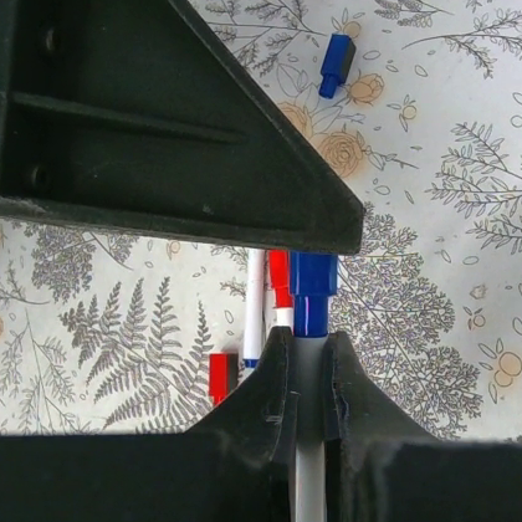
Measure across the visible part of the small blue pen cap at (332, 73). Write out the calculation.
True span ≈ 3.5 cm
Endpoints: (325, 97), (346, 35)
Apparent span = √((346 − 325)² + (97 − 35)²) = 65 px
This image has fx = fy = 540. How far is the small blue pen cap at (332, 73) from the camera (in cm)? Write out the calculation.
Distance from the camera = focal length × true span ÷ apparent span = 540 × 3.5 ÷ 65 = 29.1 cm
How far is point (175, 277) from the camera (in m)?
0.326
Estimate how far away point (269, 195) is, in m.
0.125
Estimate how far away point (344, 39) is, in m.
0.292
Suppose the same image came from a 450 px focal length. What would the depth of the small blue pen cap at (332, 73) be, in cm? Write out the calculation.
Distance from the camera = focal length × true span ÷ apparent span = 450 × 3.5 ÷ 65 = 24.2 cm
